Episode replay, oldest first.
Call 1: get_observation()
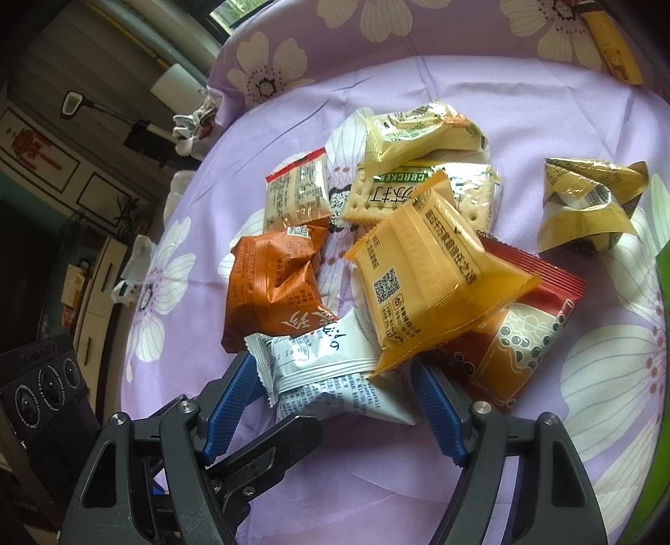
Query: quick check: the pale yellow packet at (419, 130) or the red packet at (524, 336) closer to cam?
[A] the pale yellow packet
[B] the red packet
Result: [B] the red packet
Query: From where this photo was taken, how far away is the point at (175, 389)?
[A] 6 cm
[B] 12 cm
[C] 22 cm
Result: [C] 22 cm
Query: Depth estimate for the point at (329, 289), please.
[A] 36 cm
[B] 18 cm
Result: [B] 18 cm
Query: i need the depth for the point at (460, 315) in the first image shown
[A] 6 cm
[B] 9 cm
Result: [B] 9 cm
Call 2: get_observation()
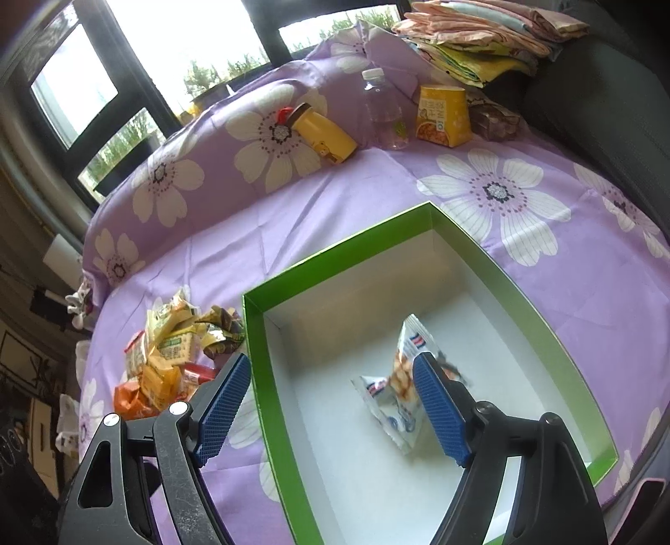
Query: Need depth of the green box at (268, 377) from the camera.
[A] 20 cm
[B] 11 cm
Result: [A] 20 cm
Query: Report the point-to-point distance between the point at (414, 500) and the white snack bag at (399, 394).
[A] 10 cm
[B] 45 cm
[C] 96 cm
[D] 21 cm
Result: [A] 10 cm
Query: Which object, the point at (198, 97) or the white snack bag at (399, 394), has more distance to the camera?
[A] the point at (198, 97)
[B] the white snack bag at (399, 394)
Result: [A] the point at (198, 97)
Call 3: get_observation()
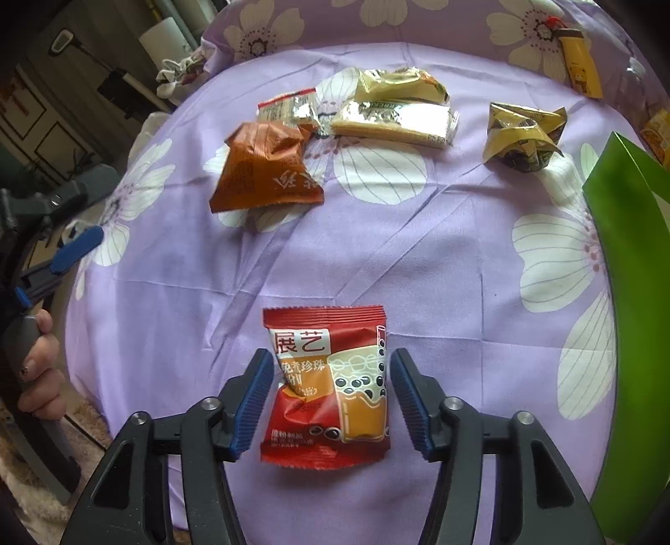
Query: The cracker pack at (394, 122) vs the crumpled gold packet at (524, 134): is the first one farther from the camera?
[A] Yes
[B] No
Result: [A] Yes
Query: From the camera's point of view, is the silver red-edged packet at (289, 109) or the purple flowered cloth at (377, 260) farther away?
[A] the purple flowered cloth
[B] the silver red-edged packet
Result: [B] the silver red-edged packet
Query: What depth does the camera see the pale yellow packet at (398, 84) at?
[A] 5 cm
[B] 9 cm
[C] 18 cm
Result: [C] 18 cm
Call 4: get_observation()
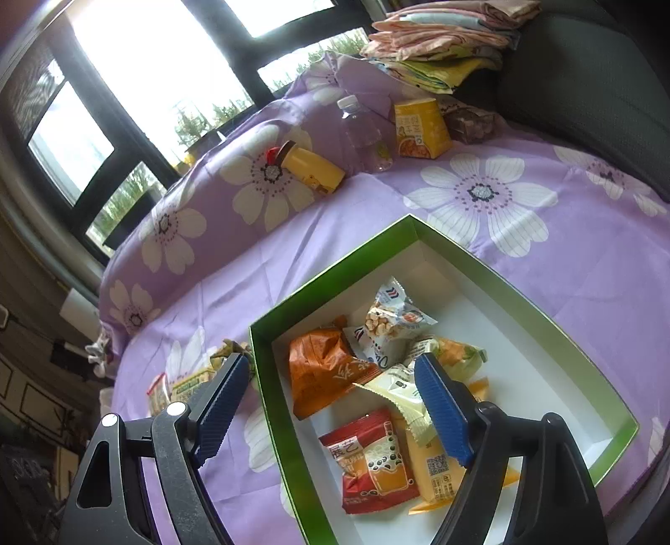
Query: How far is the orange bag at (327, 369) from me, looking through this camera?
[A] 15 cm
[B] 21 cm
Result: [B] 21 cm
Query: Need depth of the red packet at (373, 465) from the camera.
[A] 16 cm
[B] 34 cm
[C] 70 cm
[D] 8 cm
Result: [A] 16 cm
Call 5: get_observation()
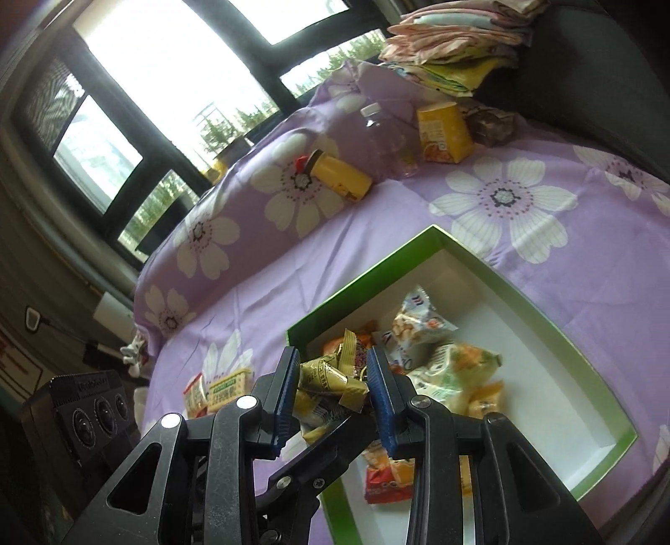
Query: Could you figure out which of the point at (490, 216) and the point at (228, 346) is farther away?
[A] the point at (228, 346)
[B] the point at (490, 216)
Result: [A] the point at (228, 346)
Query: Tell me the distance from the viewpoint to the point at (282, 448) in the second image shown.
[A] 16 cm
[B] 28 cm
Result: [A] 16 cm
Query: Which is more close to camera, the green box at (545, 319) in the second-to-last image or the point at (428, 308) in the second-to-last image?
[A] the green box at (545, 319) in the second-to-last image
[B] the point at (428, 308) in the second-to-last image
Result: [A] the green box at (545, 319) in the second-to-last image
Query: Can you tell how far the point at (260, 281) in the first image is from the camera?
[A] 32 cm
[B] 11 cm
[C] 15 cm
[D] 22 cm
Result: [C] 15 cm
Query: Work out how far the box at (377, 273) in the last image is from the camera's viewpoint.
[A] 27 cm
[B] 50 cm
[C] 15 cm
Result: [A] 27 cm
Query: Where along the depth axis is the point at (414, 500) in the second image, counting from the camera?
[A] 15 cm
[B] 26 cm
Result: [A] 15 cm
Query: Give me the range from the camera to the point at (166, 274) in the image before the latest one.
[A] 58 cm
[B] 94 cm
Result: [A] 58 cm
